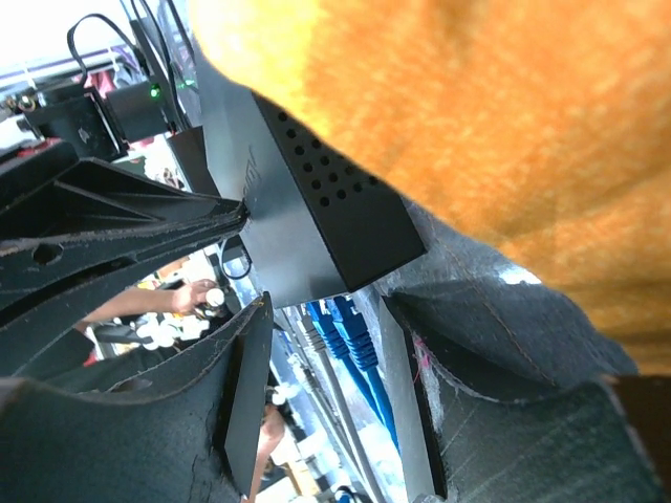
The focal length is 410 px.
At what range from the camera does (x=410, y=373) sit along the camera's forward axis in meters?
0.10

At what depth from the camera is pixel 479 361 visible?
8.8 centimetres

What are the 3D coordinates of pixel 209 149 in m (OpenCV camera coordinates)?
(-0.064, -0.053, 0.211)

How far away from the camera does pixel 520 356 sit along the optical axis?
93 mm

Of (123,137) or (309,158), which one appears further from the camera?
(123,137)

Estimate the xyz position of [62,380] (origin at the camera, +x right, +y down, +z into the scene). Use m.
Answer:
(-0.673, 0.319, 1.007)

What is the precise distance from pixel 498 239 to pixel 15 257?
157mm

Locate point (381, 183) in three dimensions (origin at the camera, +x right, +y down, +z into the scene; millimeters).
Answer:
(12, -18, 106)

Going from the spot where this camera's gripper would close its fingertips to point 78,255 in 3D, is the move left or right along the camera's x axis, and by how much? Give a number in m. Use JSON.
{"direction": "left", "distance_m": 0.096}

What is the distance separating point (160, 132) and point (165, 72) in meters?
0.07

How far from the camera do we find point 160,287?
1133 mm

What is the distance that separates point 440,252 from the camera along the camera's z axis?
0.10m

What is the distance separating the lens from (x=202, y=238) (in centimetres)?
18.7

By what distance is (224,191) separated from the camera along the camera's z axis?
0.23 meters

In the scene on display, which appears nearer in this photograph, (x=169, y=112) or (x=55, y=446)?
(x=55, y=446)

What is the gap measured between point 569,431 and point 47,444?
50 millimetres

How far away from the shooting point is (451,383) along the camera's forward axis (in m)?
0.07

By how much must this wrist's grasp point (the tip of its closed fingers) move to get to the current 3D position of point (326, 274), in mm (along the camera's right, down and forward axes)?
(0, -15, -38)

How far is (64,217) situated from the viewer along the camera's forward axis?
0.18 m

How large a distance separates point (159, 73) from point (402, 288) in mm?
464

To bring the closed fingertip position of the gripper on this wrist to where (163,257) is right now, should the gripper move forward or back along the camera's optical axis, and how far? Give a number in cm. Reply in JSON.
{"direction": "forward", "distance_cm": 3.0}

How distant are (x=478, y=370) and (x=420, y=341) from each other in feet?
0.07

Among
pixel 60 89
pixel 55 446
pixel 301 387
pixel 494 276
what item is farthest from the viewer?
pixel 301 387

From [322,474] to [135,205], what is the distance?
2.849ft

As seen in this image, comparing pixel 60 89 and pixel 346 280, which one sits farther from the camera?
pixel 60 89

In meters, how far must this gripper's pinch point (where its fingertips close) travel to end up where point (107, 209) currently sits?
0.11

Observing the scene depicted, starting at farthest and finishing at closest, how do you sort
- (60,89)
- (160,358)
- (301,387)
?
1. (160,358)
2. (301,387)
3. (60,89)
